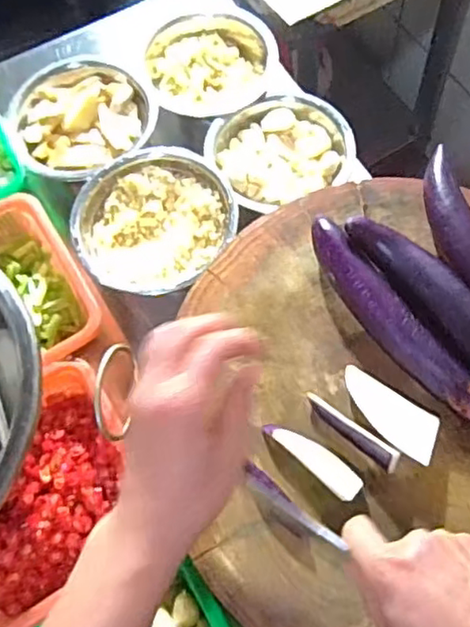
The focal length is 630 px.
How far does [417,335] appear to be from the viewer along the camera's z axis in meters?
0.492

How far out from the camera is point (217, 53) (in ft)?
2.379

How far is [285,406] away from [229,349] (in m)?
0.177

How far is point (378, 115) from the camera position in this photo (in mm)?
1529

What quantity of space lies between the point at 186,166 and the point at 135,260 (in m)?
0.108

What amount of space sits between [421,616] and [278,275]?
300 mm

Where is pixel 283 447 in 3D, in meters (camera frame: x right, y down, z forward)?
(0.040, 0.103, 0.501)

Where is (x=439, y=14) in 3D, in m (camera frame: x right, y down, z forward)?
(0.410, -0.600, 1.189)

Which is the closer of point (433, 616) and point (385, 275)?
point (433, 616)

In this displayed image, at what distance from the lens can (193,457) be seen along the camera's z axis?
34.2 cm

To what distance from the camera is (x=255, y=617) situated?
1.531 feet

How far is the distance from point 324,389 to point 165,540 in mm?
219

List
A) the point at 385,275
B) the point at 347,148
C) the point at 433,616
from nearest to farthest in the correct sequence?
the point at 433,616, the point at 385,275, the point at 347,148

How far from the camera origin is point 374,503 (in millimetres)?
488

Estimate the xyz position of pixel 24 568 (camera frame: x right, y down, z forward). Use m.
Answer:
(-0.165, 0.202, 0.547)

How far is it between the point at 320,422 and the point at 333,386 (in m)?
0.032

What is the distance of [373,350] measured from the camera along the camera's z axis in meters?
0.534

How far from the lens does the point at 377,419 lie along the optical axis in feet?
1.622

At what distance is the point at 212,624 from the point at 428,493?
186 millimetres

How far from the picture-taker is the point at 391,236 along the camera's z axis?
1.703 ft

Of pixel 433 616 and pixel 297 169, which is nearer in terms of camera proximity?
pixel 433 616

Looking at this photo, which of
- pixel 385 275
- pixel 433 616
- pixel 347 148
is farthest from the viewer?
pixel 347 148
